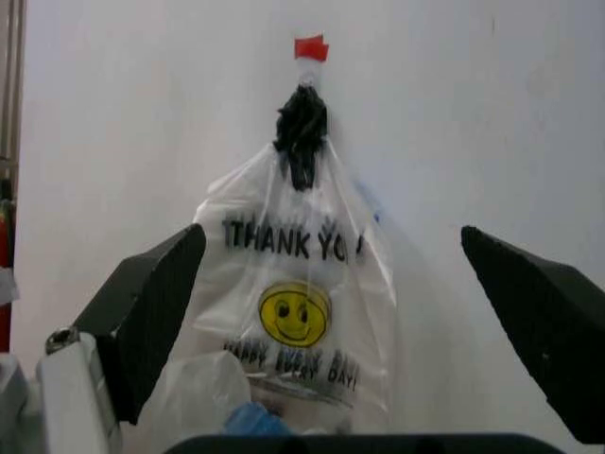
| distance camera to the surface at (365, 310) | 15 in |
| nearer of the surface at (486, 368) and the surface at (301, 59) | the surface at (486, 368) |
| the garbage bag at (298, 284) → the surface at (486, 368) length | 11 in |
